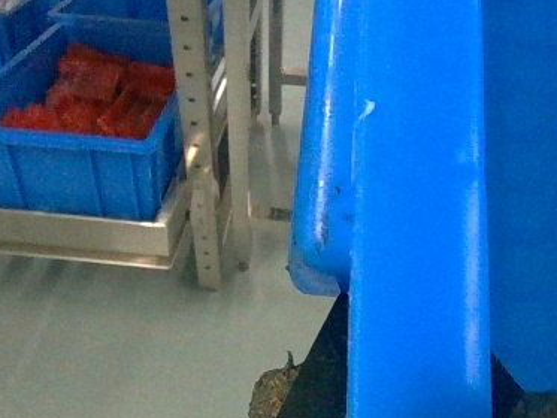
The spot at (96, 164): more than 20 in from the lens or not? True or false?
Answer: true
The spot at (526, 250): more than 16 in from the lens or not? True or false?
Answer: false
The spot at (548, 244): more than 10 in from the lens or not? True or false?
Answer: false
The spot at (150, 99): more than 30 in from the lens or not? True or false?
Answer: true
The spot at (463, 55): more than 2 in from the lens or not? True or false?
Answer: true
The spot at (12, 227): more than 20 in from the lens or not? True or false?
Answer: true
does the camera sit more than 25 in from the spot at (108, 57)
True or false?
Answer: true
